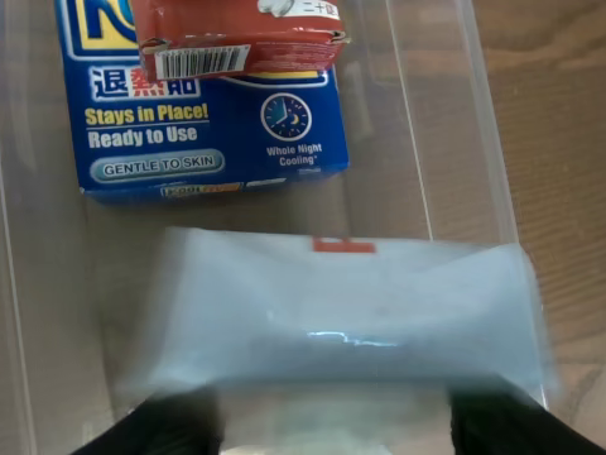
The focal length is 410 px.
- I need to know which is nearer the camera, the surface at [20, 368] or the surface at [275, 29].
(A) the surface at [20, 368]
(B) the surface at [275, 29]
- (B) the surface at [275, 29]
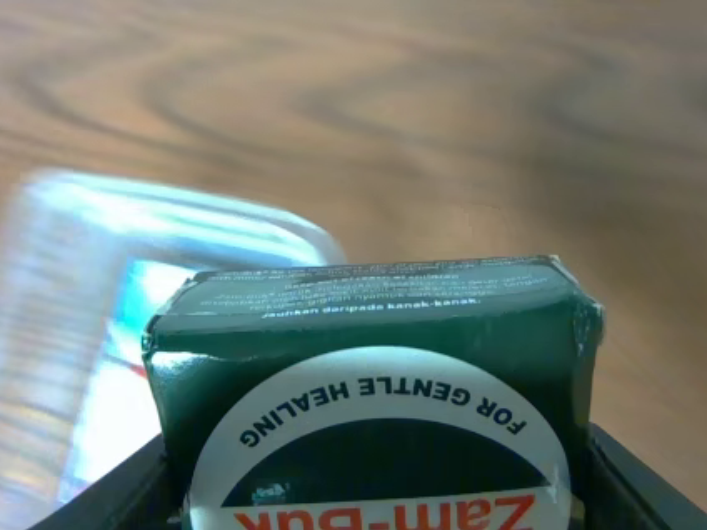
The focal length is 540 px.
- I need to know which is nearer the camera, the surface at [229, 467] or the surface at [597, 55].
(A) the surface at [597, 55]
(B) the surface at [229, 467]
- (B) the surface at [229, 467]
